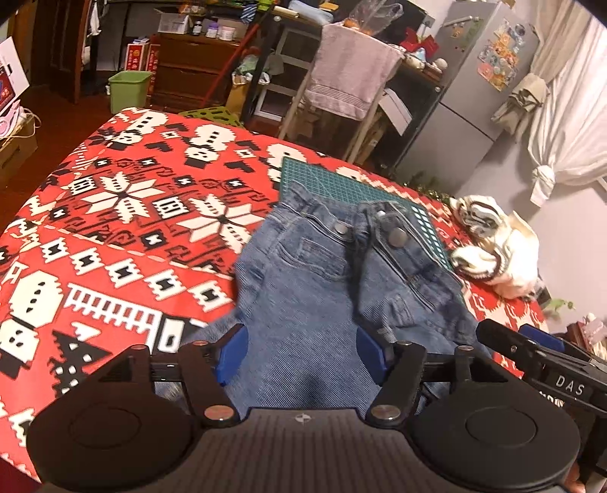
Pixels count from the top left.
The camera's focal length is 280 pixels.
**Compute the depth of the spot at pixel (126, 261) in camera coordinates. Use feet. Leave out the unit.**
0.8

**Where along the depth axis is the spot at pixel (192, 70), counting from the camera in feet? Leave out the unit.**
4.0

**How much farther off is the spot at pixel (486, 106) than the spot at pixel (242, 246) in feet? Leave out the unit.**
2.9

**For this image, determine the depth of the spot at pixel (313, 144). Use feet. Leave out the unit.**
5.2

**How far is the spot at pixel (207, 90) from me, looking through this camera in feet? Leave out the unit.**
4.3

